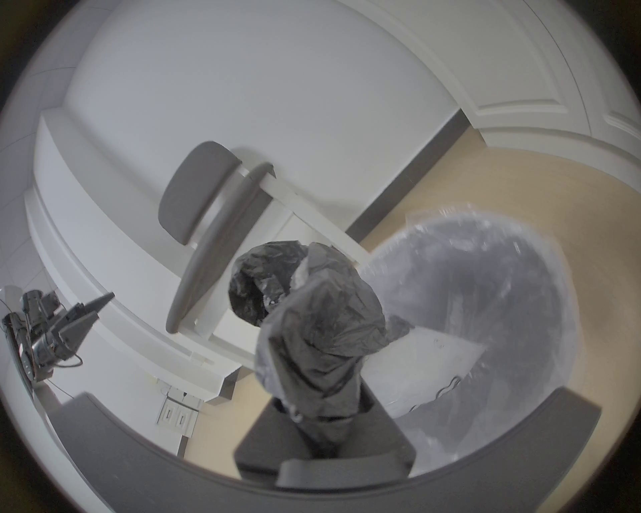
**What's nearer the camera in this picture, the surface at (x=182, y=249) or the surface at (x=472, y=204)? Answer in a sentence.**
Between the surface at (x=182, y=249) and the surface at (x=472, y=204), the lens is nearest to the surface at (x=472, y=204).

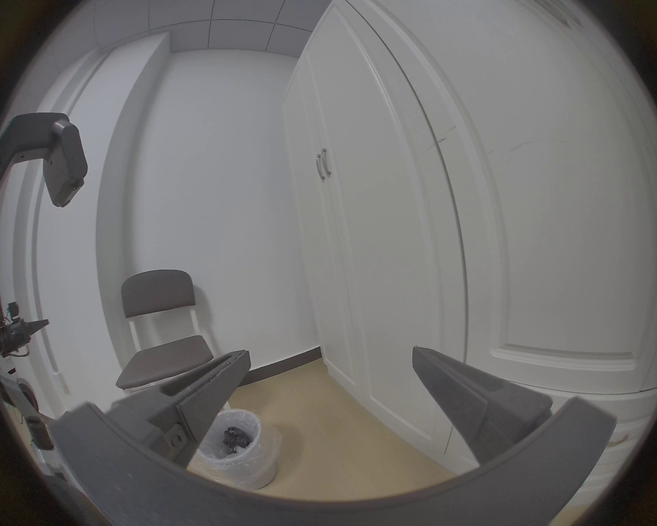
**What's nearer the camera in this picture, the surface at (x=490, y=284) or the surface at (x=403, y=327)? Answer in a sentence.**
Between the surface at (x=490, y=284) and the surface at (x=403, y=327), the lens is nearest to the surface at (x=490, y=284).

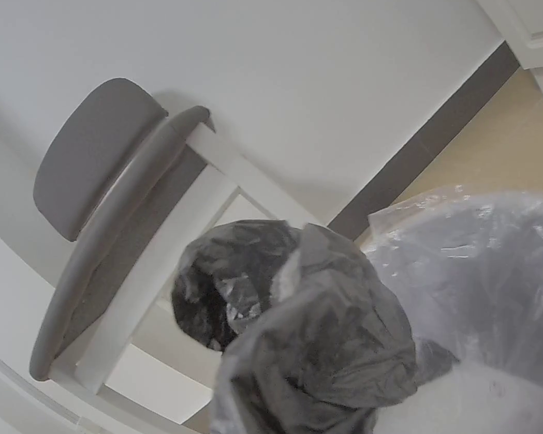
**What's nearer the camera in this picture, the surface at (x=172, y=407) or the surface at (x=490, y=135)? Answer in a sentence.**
Between the surface at (x=172, y=407) and the surface at (x=490, y=135), the lens is nearest to the surface at (x=490, y=135).

